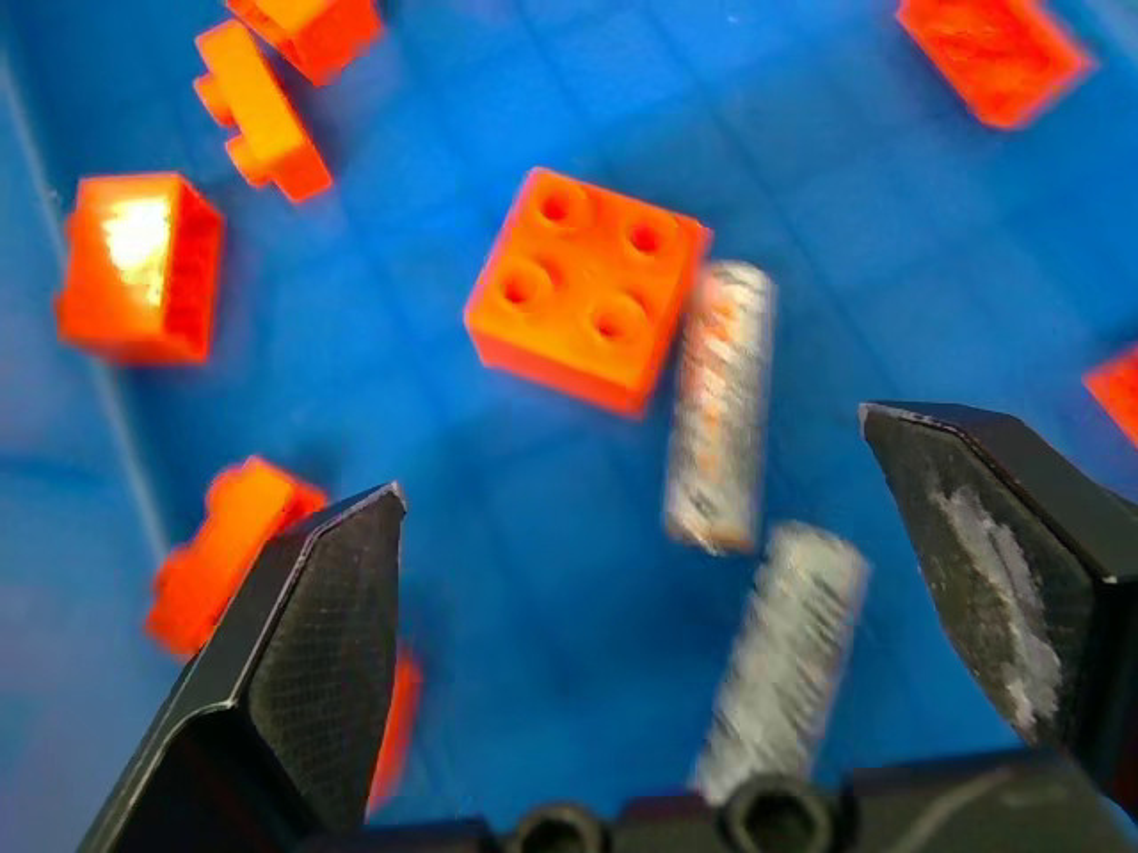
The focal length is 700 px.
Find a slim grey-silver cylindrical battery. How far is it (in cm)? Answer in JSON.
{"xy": [717, 452], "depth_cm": 11.4}
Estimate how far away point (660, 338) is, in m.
0.12
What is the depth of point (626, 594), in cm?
12.2
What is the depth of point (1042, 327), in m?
0.14
